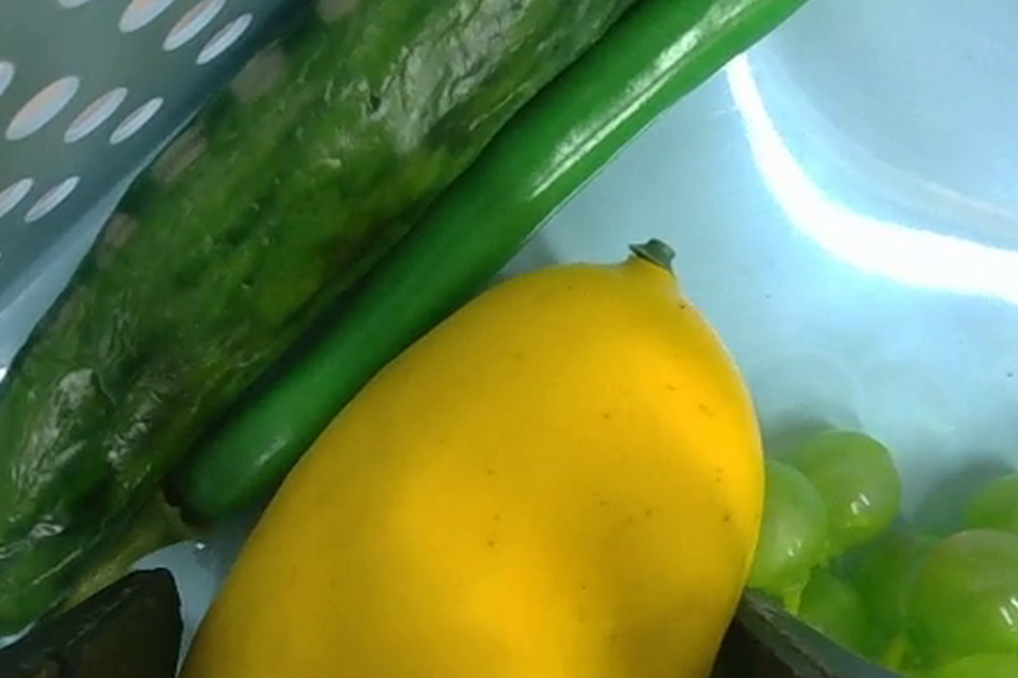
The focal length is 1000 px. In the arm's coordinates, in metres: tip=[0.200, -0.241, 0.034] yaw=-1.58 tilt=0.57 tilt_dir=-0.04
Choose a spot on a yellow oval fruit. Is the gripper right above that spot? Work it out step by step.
Yellow oval fruit: pixel (463, 635)
Spot straight below the gripper: (427, 604)
Error right in the picture ~ 0.003 m
Error up in the picture ~ 0.014 m, after correcting for the viewing angle (in raw pixels, the point is below the landing spot)
Picture right, in the arm's axes = (cos(yaw), sin(yaw)) = (cos(-1.58), sin(-1.58)) = (-0.009, -1.000)
Picture up, in the arm's axes = (-sin(yaw), cos(yaw)) = (1.000, -0.009)
Move = error right * picture right + error up * picture up = 0.003 * (-0.009, -1.000) + 0.014 * (1.000, -0.009) = (0.014, -0.003) m
Target = tip + move = (0.200, -0.241) + (0.014, -0.003) = (0.214, -0.244) m
Length of the move = sqrt(0.014**2 + (-0.003)**2) = 0.014 m
Lined up (within 0.02 m)? 0.014 < 0.02, so yes
